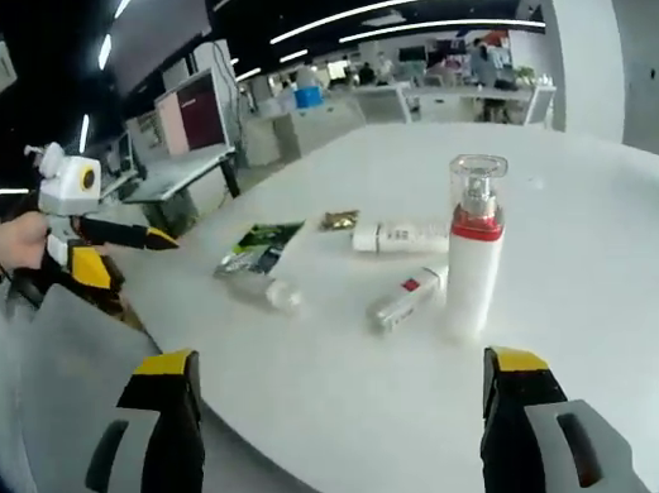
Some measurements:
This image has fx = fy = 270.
The spot at (313, 94) has a depth from the camera of 2816mm.
The camera sees the spot at (261, 349) at a depth of 279mm.
Between the spot at (271, 152) and the spot at (318, 65), the one that lies farther from the camera is the spot at (318, 65).
The nearer to the camera, of the spot at (239, 317) and the spot at (523, 283), is the spot at (523, 283).
Seen from the camera, the spot at (187, 306) lies at a depth of 371mm.
